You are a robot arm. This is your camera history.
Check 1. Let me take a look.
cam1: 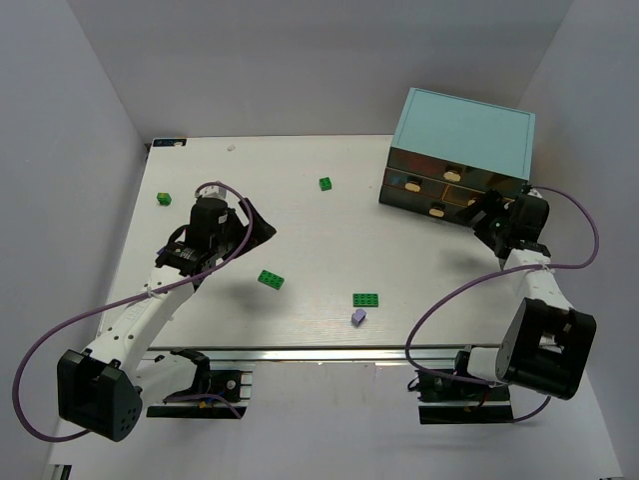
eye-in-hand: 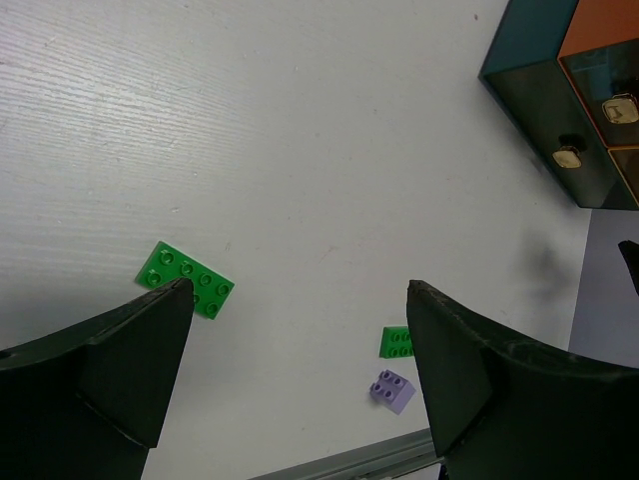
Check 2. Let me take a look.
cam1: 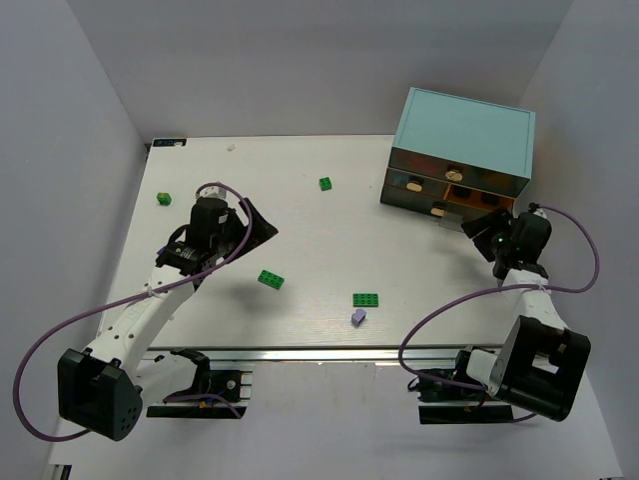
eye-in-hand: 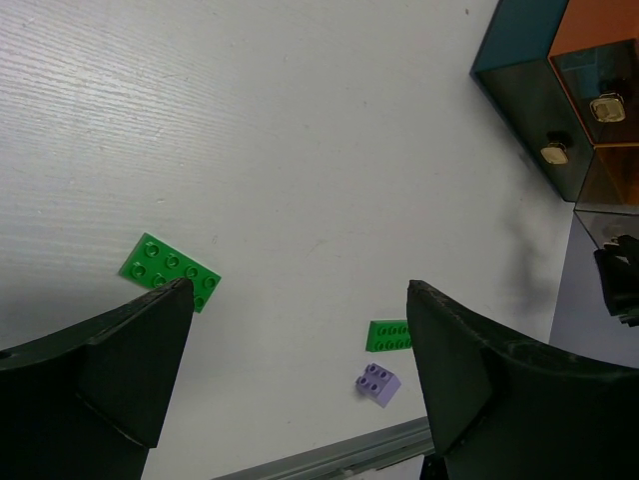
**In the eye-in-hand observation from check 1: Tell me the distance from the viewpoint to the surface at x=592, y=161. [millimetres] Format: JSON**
{"answer_mm": 505}

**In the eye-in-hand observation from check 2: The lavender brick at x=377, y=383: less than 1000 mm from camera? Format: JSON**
{"answer": true}

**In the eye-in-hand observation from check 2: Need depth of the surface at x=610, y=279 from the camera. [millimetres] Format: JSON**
{"answer_mm": 497}

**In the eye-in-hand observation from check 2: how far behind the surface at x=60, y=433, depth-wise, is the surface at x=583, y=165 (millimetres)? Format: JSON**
{"answer_mm": 448}

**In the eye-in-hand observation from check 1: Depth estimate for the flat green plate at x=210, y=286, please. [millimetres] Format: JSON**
{"answer_mm": 289}

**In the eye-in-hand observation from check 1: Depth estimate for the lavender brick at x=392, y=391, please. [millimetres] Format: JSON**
{"answer_mm": 394}

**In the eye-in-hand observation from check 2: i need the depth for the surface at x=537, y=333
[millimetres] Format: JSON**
{"answer_mm": 656}

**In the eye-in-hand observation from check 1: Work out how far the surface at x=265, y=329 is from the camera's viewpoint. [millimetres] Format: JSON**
{"answer_mm": 330}

